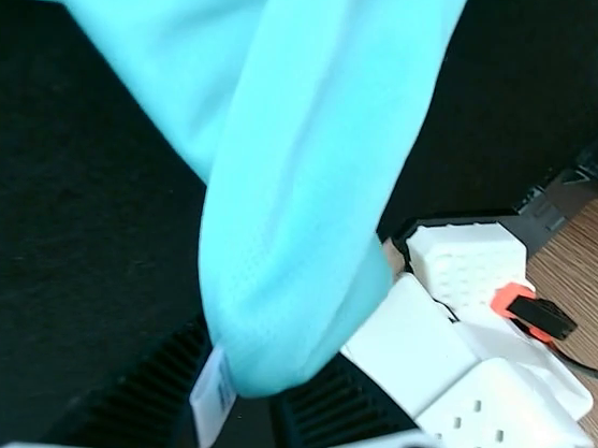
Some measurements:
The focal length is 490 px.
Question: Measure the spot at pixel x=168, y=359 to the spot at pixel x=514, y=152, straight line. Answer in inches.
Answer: 7.5

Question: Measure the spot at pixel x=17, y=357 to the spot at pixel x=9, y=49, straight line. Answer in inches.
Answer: 4.8

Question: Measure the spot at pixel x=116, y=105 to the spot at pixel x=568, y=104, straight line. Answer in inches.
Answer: 7.5

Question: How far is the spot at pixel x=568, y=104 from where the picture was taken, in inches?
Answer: 8.7

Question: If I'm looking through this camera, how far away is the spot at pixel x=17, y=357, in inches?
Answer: 7.4

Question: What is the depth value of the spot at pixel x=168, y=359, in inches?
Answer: 3.9

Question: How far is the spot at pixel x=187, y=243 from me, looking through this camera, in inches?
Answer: 7.4

